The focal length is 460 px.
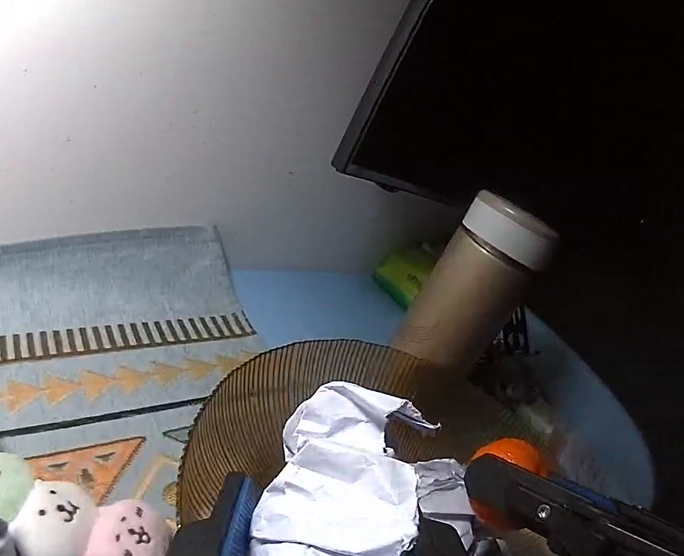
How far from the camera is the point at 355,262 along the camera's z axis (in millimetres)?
589

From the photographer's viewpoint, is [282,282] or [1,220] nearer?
[1,220]

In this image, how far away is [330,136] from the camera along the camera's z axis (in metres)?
0.450

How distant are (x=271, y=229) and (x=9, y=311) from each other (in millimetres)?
273

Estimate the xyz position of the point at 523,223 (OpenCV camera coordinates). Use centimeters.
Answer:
(12.1, -4.0, 28.8)

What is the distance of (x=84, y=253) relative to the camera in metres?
0.341

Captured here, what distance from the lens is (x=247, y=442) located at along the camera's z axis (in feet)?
0.772

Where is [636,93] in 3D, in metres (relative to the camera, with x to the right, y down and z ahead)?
(0.319, -0.218, 0.395)

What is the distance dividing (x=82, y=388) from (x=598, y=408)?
1.792 ft

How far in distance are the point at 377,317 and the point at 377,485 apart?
435 millimetres

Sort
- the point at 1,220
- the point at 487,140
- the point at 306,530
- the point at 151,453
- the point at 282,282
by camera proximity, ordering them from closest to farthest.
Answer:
the point at 306,530
the point at 151,453
the point at 1,220
the point at 487,140
the point at 282,282

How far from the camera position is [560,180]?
17.02 inches

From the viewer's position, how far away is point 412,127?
0.338 m

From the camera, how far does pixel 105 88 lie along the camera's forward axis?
0.289 metres

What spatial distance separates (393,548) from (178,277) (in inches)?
13.77

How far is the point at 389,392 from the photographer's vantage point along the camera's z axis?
12.65 inches

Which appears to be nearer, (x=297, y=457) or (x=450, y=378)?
(x=297, y=457)

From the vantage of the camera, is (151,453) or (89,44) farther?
(89,44)

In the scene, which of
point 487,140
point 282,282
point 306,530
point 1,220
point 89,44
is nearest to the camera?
point 306,530

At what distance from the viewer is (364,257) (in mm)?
594

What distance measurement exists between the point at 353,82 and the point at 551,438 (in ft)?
1.391

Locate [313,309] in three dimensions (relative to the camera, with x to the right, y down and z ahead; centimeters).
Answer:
(-2.9, 3.3, 47.4)

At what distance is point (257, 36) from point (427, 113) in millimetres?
152
